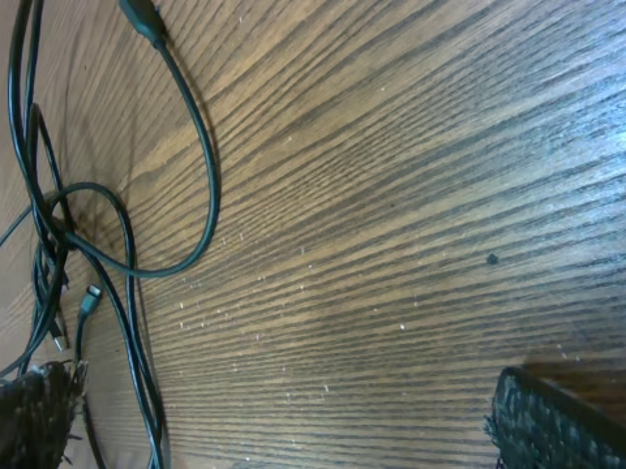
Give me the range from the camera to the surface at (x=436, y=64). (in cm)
11.8 cm
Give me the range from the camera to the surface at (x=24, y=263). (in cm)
42.9 cm
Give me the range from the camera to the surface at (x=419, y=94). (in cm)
12.2 cm
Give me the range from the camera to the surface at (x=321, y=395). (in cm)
15.7 cm
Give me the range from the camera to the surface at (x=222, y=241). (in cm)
19.0 cm
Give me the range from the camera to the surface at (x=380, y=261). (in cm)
13.5 cm
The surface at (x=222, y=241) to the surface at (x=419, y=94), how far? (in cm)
10.8 cm
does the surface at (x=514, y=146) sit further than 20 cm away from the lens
No
